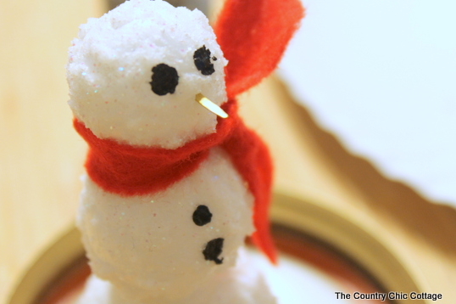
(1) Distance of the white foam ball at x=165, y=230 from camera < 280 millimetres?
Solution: yes
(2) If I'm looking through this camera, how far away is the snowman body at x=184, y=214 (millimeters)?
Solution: 132
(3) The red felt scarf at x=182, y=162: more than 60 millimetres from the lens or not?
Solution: yes
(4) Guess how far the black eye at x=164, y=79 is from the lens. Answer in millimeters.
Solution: 119
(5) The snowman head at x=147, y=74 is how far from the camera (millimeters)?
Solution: 119
